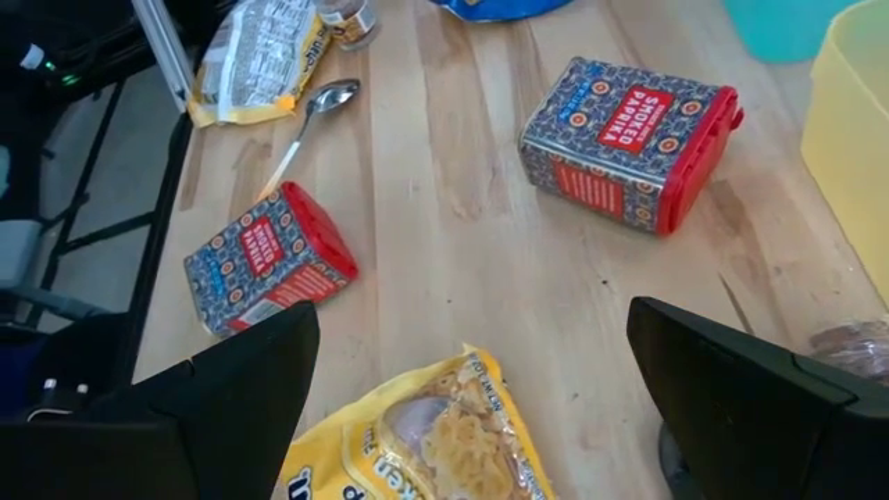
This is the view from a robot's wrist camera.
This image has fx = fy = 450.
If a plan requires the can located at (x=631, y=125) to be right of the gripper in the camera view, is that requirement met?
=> Yes
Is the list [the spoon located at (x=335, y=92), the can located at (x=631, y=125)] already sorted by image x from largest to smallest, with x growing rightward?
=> No
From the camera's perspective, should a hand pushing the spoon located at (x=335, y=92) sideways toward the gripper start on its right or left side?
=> Left
